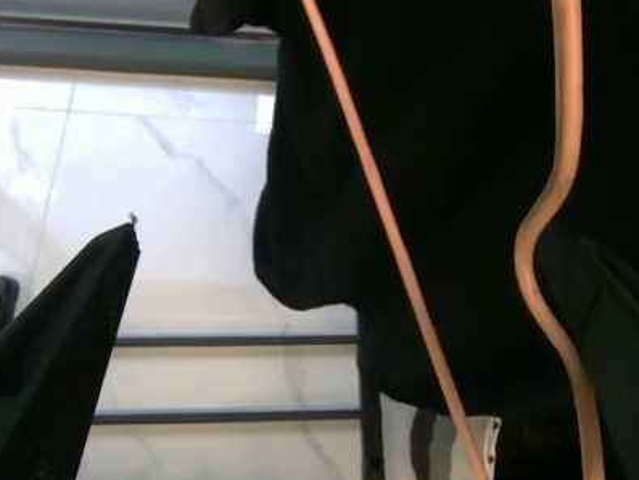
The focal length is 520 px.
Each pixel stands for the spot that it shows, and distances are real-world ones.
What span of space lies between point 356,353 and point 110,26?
88.5 cm

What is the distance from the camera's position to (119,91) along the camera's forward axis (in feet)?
3.88

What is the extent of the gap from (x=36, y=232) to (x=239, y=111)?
51.3cm

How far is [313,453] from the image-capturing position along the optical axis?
3.250ft

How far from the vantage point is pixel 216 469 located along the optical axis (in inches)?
37.71

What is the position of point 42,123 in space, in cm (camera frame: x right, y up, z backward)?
(-61.7, 26.1, -113.5)

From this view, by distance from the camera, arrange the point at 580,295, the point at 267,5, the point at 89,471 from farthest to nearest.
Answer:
the point at 89,471 → the point at 267,5 → the point at 580,295

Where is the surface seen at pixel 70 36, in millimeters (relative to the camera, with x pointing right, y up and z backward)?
(-557, 456, -1143)

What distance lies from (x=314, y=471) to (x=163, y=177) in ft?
2.23

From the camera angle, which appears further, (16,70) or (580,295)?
(16,70)

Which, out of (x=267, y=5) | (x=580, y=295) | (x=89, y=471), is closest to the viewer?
(x=580, y=295)

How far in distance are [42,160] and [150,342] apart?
18.60 inches

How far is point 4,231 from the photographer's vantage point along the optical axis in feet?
3.43

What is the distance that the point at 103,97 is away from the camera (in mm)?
1172

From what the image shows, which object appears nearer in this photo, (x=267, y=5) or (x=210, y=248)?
(x=267, y=5)

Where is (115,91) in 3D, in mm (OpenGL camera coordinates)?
(-469, 342, -1179)

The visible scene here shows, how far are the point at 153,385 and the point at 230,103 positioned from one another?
64.6 cm

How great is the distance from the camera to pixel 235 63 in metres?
1.18

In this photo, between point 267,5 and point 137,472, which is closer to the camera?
point 267,5

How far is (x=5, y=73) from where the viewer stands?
3.808 feet

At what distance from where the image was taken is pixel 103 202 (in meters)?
1.09

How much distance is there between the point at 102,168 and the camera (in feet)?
3.67

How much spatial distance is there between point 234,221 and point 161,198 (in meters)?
0.16
